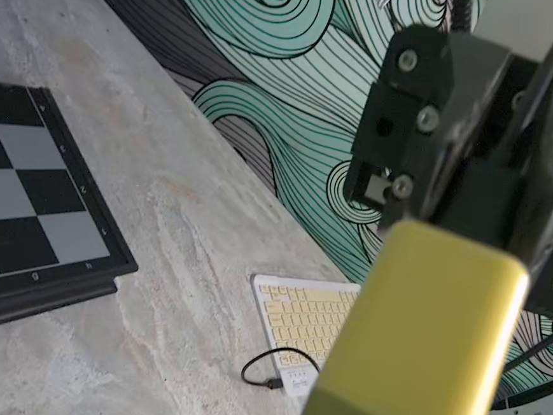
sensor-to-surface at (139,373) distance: 384 mm.
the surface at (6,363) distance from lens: 330 mm.
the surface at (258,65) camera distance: 697 mm.
